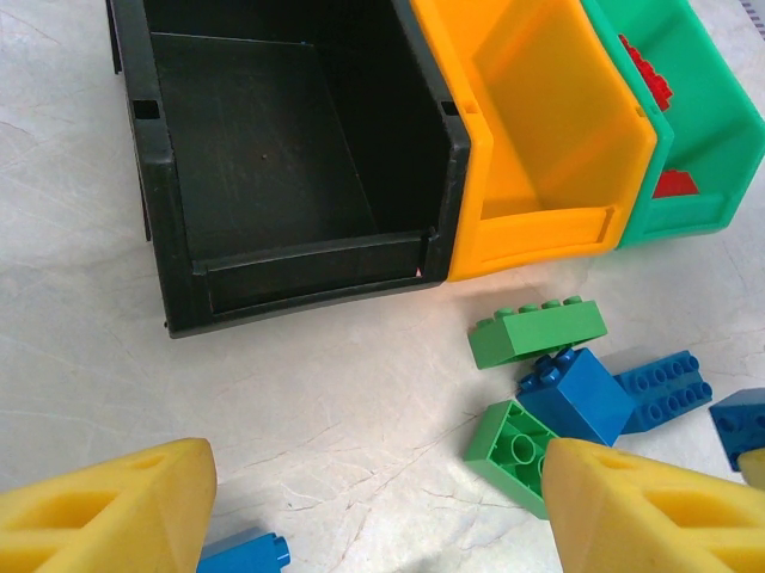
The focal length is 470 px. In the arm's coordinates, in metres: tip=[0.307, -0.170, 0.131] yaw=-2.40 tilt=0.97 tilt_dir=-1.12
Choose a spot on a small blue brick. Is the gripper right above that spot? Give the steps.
Small blue brick: at (245, 555)
Where the gripper would land: (270, 492)
Error right in the image: about -0.010 m
Error up in the image: about -0.022 m
Image right, in the arm's axes = (cos(yaw), sin(yaw)) = (cos(-2.40), sin(-2.40)) = (-0.737, -0.675)
Image up, in the arm's axes = (-sin(yaw), cos(yaw)) = (0.675, -0.737)
Move = error right * image right + error up * image up = -0.010 * (-0.737, -0.675) + (-0.022) * (0.675, -0.737) = (-0.007, 0.023) m
New position = tip + move = (0.307, -0.170) + (-0.007, 0.023) = (0.300, -0.147) m
Distance to move = sqrt((-0.007)^2 + 0.023^2) = 0.024 m
Lined up (within 0.02 m)? 0.024 >= 0.02, so no
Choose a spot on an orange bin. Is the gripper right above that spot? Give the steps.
Orange bin: at (544, 227)
Where the gripper would land: (270, 492)
Error right in the image: about 0.117 m
Error up in the image: about 0.121 m
Image right, in the arm's axes = (cos(yaw), sin(yaw)) = (cos(-2.40), sin(-2.40)) = (-0.737, -0.675)
Image up, in the arm's axes = (-sin(yaw), cos(yaw)) = (0.675, -0.737)
Move = error right * image right + error up * image up = 0.117 * (-0.737, -0.675) + 0.121 * (0.675, -0.737) = (-0.005, -0.168) m
New position = tip + move = (0.307, -0.170) + (-0.005, -0.168) = (0.302, -0.338) m
Distance to move = sqrt((-0.005)^2 + (-0.168)^2) = 0.168 m
Lined up (within 0.02 m)? 0.168 >= 0.02, so no
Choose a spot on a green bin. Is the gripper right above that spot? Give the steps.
Green bin: at (705, 131)
Where the gripper would land: (270, 492)
Error right in the image: about 0.265 m
Error up in the image: about 0.226 m
Image right, in the arm's axes = (cos(yaw), sin(yaw)) = (cos(-2.40), sin(-2.40)) = (-0.737, -0.675)
Image up, in the arm's axes = (-sin(yaw), cos(yaw)) = (0.675, -0.737)
Move = error right * image right + error up * image up = 0.265 * (-0.737, -0.675) + 0.226 * (0.675, -0.737) = (-0.043, -0.345) m
New position = tip + move = (0.307, -0.170) + (-0.043, -0.345) = (0.264, -0.515) m
Distance to move = sqrt((-0.043)^2 + (-0.345)^2) = 0.348 m
Lined up (within 0.02 m)? 0.348 >= 0.02, so no
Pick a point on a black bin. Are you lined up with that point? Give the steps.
Black bin: at (299, 257)
Where the gripper would land: (270, 492)
Error right in the image: about -0.006 m, after correcting for the viewing angle (in raw pixels, the point is right of the landing spot)
Error up in the image: about 0.080 m
Image right, in the arm's axes = (cos(yaw), sin(yaw)) = (cos(-2.40), sin(-2.40)) = (-0.737, -0.675)
Image up, in the arm's axes = (-sin(yaw), cos(yaw)) = (0.675, -0.737)
Move = error right * image right + error up * image up = -0.006 * (-0.737, -0.675) + 0.080 * (0.675, -0.737) = (0.058, -0.055) m
New position = tip + move = (0.307, -0.170) + (0.058, -0.055) = (0.365, -0.225) m
Distance to move = sqrt(0.058^2 + (-0.055)^2) = 0.080 m
Lined up (within 0.02 m)? 0.080 >= 0.02, so no
